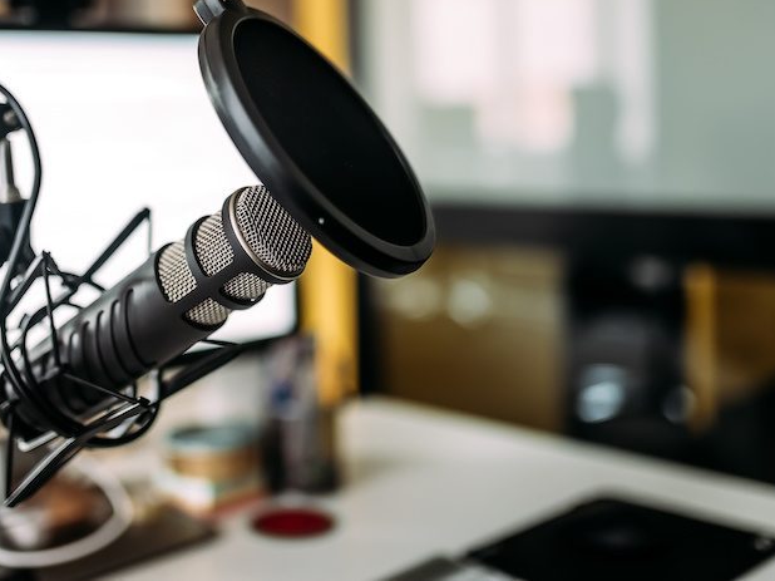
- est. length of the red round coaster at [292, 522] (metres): 0.075
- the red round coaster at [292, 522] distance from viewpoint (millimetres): 1344
